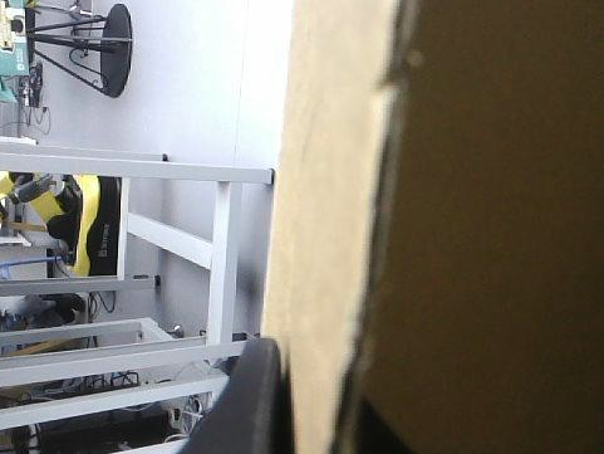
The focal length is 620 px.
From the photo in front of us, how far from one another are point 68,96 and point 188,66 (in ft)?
5.10

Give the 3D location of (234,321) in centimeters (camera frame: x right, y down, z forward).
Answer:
(-22.9, 31.9, 209.6)

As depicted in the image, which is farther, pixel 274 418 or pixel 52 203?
pixel 52 203

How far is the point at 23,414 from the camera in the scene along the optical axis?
1.75m

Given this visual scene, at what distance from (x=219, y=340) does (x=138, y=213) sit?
1.05 metres

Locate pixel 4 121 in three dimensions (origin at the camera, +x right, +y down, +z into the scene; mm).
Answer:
(-2093, -744, 4342)

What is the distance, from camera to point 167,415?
2009 millimetres

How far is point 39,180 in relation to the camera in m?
3.13

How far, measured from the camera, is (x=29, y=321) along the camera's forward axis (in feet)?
10.68

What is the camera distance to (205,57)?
233.2cm

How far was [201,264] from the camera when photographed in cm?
217.1

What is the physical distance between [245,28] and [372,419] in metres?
2.14

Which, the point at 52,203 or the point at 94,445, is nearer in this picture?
the point at 94,445

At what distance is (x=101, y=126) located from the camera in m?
3.25

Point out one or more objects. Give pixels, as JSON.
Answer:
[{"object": "box", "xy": [519, 201]}]

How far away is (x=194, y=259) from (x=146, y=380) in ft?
1.45

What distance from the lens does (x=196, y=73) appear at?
2.39 metres

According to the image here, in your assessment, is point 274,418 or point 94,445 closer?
point 274,418
